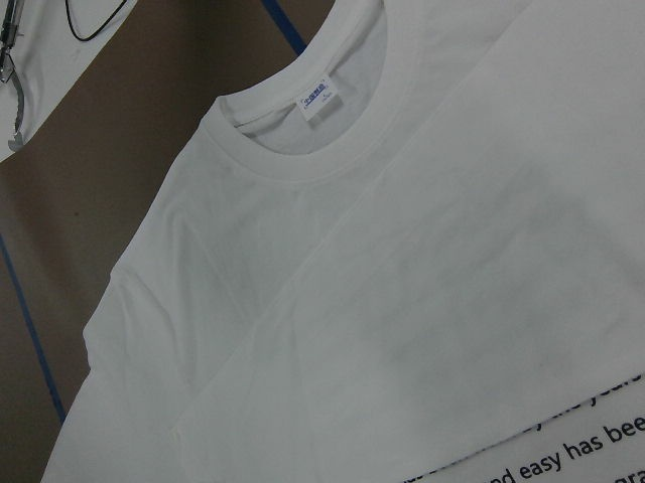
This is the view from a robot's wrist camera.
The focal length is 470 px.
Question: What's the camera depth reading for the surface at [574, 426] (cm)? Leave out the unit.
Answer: 25.6

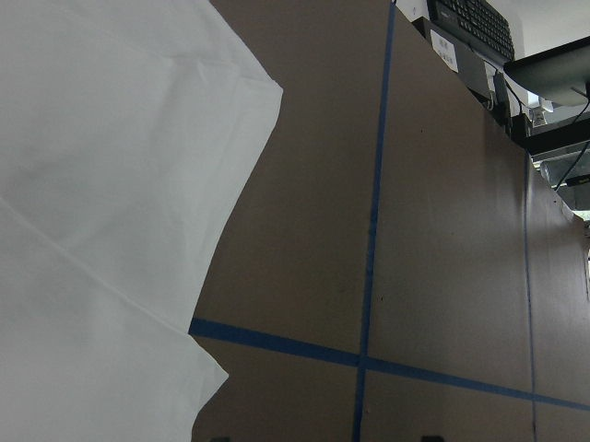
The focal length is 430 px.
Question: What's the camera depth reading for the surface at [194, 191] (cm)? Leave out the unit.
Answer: 26.2

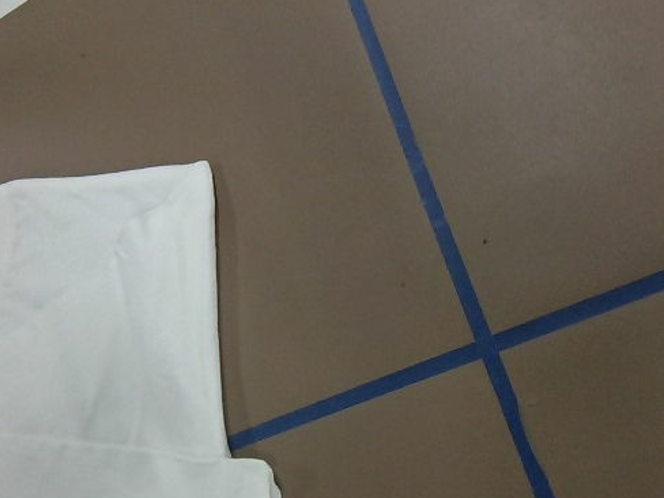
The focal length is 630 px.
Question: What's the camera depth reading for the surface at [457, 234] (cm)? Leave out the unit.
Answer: 36.7

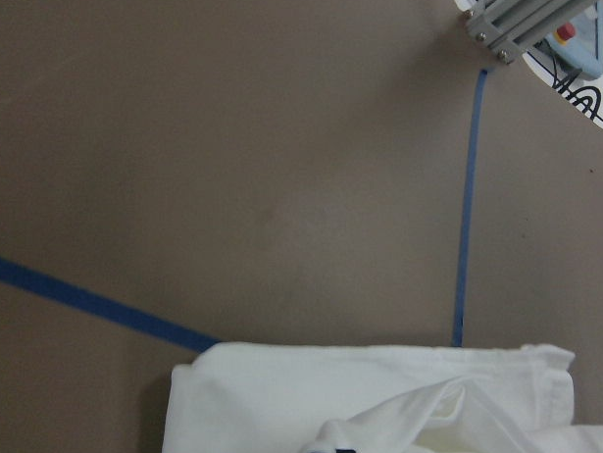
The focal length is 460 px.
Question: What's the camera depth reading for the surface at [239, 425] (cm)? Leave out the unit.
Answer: 24.1

